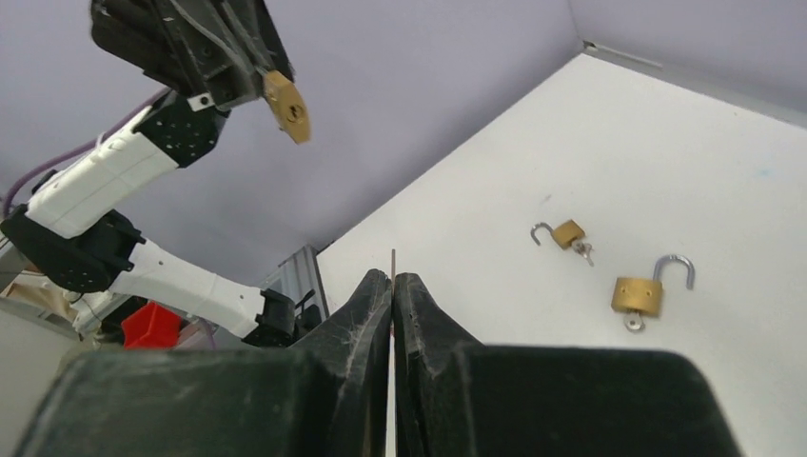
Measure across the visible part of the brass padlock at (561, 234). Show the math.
Real span ≈ 9.0 cm
Edge pixels: (535, 224), (591, 246)
Apparent span = √((591 - 535)² + (246 - 224)²) = 60 px
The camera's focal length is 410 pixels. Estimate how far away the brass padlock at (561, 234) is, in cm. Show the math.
Distance = focal length · real span / apparent span = 410 · 9.0 / 60 = 61.5 cm
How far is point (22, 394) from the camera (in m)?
2.046
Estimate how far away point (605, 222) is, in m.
0.566
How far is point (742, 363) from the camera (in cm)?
39.3
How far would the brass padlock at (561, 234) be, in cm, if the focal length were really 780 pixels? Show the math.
Distance = focal length · real span / apparent span = 780 · 9.0 / 60 = 117.0 cm
